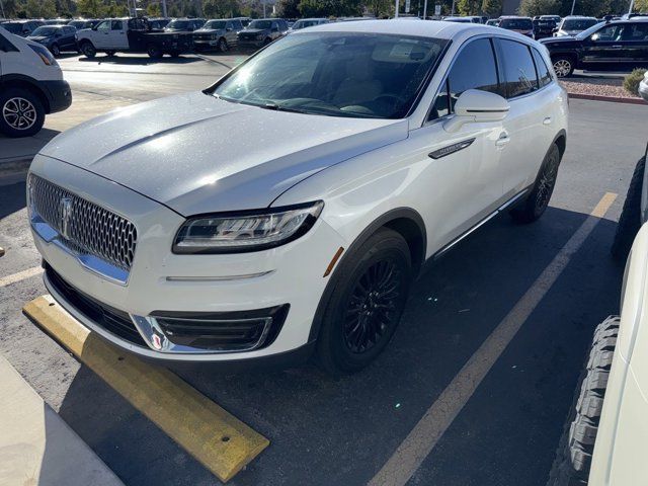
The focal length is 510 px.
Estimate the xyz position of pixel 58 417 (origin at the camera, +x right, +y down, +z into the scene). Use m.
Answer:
(-1.31, 0.86, 2.49)

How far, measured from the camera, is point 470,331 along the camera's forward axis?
3.37 meters

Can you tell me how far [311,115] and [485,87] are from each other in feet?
4.72

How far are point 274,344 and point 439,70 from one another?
1944 mm

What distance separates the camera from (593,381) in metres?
1.83

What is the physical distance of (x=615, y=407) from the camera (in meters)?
1.41

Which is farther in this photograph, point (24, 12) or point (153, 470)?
point (24, 12)

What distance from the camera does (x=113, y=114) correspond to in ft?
10.5

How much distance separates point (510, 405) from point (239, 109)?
2.33 metres

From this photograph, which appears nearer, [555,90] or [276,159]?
[276,159]

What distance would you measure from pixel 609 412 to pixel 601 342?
0.63 meters

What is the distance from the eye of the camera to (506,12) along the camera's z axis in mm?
66062

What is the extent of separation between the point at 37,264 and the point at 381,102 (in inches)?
119

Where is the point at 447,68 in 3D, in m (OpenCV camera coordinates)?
(0.76, -1.07, 3.12)

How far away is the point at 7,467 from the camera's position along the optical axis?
2.22 meters

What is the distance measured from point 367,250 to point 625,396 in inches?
52.4

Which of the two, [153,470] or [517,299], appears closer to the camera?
[153,470]

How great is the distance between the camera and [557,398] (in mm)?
2779

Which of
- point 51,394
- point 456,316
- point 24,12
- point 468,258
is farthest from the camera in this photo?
point 24,12

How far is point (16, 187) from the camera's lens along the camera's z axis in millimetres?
5836

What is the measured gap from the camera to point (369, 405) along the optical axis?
2.69m

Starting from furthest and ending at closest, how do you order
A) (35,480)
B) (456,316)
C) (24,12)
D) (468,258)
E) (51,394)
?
1. (24,12)
2. (468,258)
3. (456,316)
4. (51,394)
5. (35,480)

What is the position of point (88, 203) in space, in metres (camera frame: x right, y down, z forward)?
(-1.07, -0.18, 2.31)
